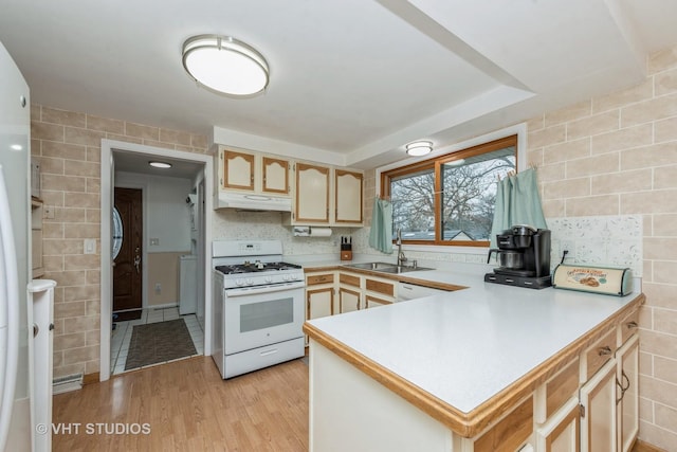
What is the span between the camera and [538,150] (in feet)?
6.57

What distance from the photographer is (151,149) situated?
2562 mm

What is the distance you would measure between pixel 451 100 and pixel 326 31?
1139 mm

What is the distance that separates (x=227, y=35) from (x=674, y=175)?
245cm

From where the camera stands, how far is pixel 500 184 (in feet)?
7.20

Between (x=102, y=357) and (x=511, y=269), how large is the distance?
3290 mm

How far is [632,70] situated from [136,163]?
4792mm

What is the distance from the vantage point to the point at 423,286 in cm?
216

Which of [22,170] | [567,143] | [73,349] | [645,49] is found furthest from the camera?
[73,349]

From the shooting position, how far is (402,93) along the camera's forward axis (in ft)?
6.51

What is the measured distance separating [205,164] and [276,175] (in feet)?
2.43

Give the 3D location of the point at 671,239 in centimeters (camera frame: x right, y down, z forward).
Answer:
(179, 7, 148)

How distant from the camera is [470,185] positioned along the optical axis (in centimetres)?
256

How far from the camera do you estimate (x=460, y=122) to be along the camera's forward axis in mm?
2137

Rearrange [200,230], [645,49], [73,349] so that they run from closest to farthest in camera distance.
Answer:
[645,49] < [73,349] < [200,230]

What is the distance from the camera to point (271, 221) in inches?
130

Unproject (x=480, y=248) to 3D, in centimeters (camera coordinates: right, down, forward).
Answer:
(124, 19, 239)

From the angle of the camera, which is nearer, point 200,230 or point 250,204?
point 250,204

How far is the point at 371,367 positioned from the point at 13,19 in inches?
85.6

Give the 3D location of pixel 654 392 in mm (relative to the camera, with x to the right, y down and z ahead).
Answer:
(1763, 927, 1537)

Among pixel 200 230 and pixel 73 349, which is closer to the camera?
pixel 73 349

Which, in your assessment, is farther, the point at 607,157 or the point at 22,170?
the point at 607,157

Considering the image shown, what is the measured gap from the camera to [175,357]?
2.74m
